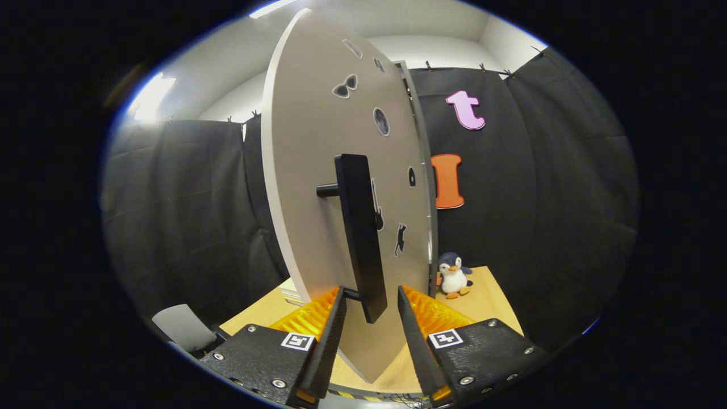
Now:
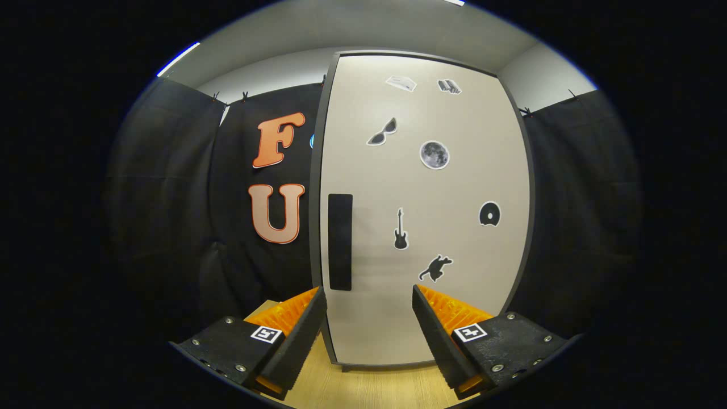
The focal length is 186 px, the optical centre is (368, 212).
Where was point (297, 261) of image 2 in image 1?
hidden
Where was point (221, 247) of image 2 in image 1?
[263, 232]
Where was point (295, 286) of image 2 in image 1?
hidden
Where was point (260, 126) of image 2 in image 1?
hidden
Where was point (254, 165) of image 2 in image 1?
hidden
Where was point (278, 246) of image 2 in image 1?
hidden
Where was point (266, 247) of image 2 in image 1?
hidden
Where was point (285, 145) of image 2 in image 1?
hidden
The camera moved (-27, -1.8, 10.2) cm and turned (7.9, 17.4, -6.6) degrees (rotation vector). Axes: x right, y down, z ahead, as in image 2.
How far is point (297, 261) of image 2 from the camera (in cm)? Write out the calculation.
In image 1: hidden, so can't triangulate
Depth by eye ≈ 76.9 cm
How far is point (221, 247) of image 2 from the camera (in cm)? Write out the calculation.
In image 1: (263, 232)
Lens distortion: too large to triangulate
Depth by eye ≈ 73.6 cm
